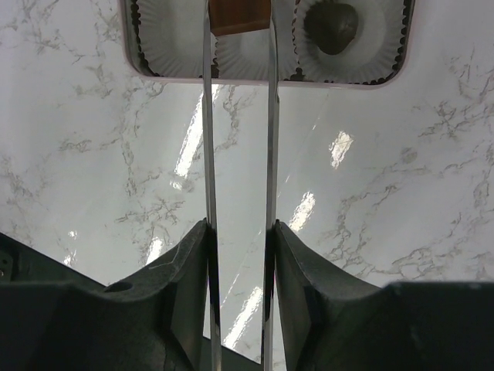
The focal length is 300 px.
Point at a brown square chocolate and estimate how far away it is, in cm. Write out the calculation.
Position in the image: (239, 15)
Edges: (210, 18), (269, 18)
Span in the image = 269 − 210 = 59 px
Real span ≈ 3.1 cm
Distance from the camera = focal length × real span / span in the image = 300 × 3.1 / 59 = 15.8 cm
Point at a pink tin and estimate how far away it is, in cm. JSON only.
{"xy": [262, 79], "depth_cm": 21.6}
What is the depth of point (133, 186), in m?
0.302
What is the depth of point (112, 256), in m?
0.338
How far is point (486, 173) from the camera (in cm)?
23.6
